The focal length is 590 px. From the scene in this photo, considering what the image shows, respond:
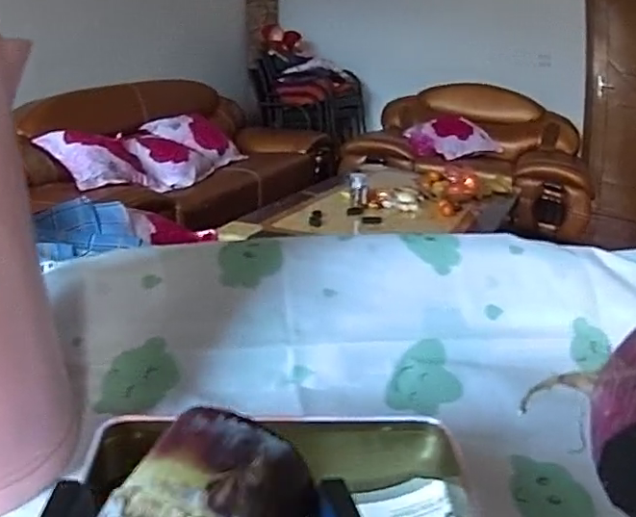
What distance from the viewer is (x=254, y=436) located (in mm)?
103

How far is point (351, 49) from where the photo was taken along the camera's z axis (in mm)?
4354

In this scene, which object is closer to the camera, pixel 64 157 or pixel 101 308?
pixel 101 308

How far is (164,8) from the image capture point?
3.529m

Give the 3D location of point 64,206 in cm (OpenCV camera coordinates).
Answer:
(-67.3, -15.4, 148.1)

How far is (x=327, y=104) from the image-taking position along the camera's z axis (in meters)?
4.051

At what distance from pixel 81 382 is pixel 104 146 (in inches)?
87.22

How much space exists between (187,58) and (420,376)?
3.841m

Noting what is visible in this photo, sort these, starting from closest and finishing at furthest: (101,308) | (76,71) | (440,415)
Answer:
(440,415) < (101,308) < (76,71)

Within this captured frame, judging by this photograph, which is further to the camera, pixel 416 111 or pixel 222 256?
pixel 416 111

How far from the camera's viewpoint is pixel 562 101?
12.881 ft

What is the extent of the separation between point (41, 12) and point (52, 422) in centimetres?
303.3

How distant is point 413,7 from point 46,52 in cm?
264.2

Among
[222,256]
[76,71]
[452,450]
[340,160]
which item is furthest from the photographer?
[340,160]

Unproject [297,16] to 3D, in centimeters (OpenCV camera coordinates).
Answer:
(-9.0, -192.9, 442.9)

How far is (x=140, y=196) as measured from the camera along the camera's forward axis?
2.217 metres

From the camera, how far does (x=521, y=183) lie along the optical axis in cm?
321.8

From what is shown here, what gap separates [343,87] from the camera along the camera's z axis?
415.9 cm

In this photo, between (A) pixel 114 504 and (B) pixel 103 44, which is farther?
(B) pixel 103 44

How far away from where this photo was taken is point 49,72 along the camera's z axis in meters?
2.749

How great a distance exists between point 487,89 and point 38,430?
4.003 m

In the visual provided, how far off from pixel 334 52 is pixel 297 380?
14.392ft

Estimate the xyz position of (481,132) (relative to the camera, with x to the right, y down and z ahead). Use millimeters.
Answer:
(1036, -797, 3535)
